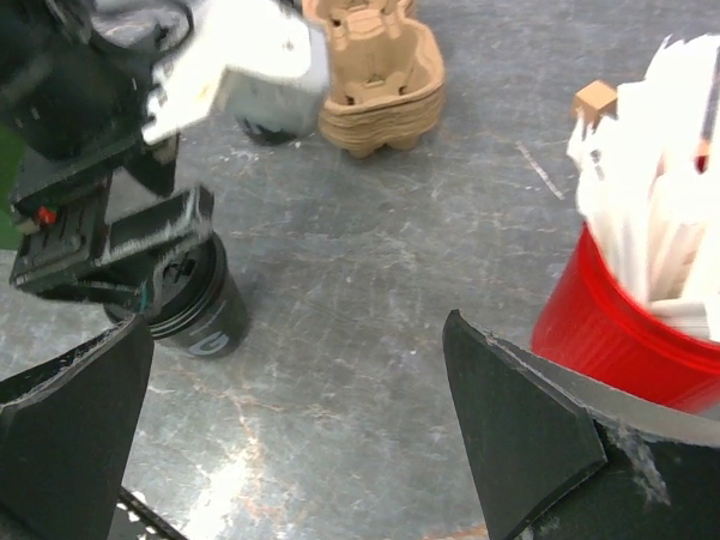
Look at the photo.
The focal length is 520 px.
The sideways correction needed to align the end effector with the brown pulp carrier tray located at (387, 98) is 2.7 inches to the right.
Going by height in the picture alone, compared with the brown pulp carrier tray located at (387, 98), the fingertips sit lower.
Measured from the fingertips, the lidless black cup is 7.8 inches away.
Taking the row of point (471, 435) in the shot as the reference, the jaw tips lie above it.
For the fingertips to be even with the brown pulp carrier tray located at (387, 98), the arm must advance 10.7 inches.
